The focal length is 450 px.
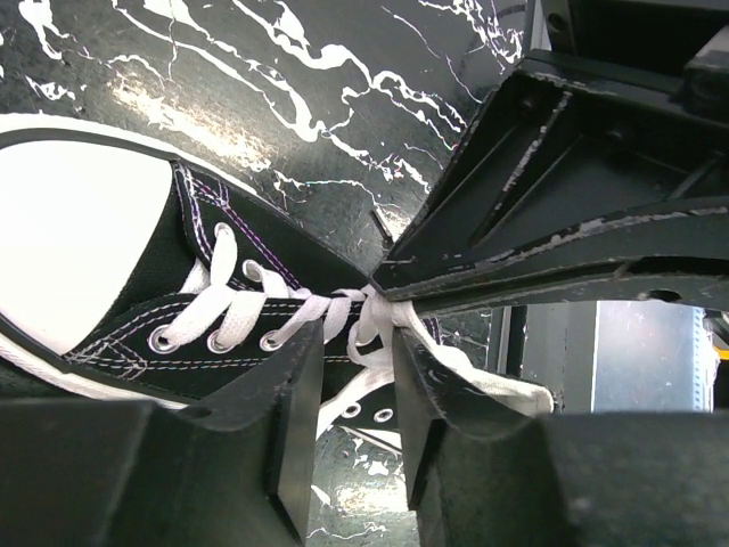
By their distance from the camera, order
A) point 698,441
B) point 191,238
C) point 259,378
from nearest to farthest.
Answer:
point 698,441
point 259,378
point 191,238

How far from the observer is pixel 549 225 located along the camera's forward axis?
11.6 centimetres

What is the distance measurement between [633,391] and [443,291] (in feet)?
1.48

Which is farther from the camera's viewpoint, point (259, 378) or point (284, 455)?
point (259, 378)

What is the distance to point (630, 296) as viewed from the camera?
0.411 feet

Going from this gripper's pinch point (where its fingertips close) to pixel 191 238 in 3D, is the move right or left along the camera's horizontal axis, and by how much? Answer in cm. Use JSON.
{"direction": "left", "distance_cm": 5.4}

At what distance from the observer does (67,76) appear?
158 millimetres

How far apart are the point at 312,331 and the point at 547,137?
0.09 meters

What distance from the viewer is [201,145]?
7.41 inches

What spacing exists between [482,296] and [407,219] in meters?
0.14

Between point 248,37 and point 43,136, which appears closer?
point 43,136

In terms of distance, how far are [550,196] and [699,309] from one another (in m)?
0.73

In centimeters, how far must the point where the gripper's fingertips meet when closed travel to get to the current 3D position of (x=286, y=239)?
5.6

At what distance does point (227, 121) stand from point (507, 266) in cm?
14.3

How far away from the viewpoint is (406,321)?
0.14 meters

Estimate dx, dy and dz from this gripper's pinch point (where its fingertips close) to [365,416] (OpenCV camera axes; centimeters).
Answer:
(0.1, 4.0, 3.9)

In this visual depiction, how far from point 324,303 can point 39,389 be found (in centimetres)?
9.9

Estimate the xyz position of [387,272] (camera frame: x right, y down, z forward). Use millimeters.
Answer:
(7, -1, 142)

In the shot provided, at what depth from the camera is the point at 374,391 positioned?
18.3cm

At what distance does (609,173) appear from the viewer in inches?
4.48

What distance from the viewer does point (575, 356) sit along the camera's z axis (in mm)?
391

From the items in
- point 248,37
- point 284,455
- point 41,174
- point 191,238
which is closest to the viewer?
point 284,455

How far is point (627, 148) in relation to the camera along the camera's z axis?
114 millimetres

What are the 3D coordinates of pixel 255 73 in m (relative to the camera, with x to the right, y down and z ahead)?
(-0.052, -0.096, 0.208)

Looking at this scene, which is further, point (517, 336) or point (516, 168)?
point (517, 336)

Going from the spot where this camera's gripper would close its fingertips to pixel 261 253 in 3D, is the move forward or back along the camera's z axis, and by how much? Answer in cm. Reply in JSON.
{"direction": "forward", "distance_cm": 1.9}

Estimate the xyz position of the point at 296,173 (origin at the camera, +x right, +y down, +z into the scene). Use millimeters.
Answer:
(-34, -51, 219)
